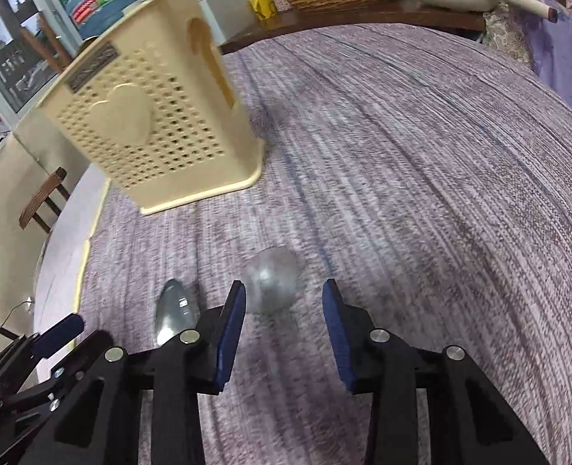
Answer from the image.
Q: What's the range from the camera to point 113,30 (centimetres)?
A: 8.6 cm.
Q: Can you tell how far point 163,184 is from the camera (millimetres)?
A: 201 mm.
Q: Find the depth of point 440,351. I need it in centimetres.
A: 9.9 cm.
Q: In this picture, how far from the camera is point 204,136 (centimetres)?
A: 16.2 cm.
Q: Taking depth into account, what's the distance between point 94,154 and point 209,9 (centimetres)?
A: 79.8 cm.
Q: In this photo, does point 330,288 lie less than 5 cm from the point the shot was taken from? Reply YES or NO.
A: NO.
